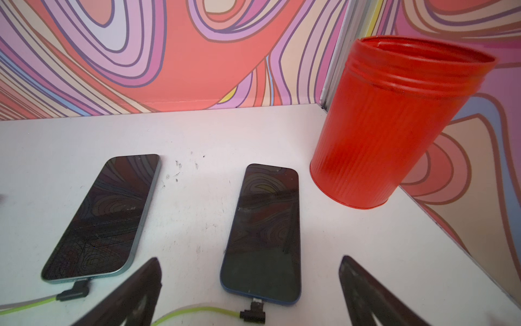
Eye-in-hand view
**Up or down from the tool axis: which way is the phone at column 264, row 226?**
down

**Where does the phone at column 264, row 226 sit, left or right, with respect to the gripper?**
right

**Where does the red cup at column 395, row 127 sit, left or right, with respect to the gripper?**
right

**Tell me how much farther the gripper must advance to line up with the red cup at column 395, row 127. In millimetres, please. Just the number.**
95

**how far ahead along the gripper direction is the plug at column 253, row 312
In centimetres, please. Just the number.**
1.8

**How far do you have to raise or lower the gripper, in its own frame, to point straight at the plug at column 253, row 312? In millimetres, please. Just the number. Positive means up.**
-75

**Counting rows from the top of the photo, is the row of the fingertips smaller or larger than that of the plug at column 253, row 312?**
Smaller.

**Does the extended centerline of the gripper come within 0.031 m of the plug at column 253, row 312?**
No.

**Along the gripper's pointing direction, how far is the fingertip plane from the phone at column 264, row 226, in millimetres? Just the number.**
83

